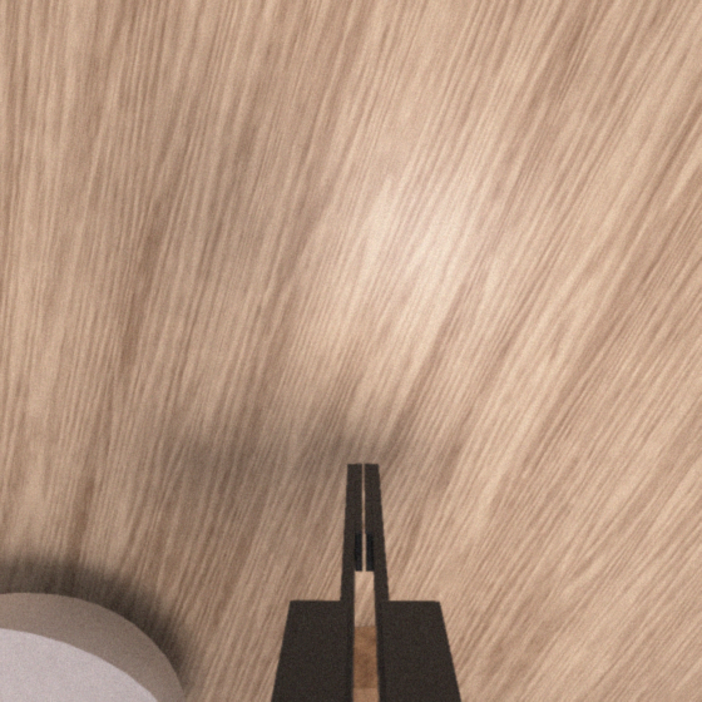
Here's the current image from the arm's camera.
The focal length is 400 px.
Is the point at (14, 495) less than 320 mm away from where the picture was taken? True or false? true
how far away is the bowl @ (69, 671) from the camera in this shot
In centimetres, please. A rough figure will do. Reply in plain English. The range from the camera to the bowl @ (69, 671) is 21 cm.
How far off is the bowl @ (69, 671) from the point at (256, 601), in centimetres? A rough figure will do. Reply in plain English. The real-world distance between the point at (256, 601) and the bowl @ (69, 671) is approximately 11 cm.
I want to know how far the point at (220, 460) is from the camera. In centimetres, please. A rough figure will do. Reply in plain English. From the lens, the point at (220, 460) is about 18 cm away.
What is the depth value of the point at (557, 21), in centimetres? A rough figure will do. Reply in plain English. The camera sees the point at (557, 21) at a depth of 13 cm.
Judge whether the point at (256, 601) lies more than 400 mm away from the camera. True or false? false
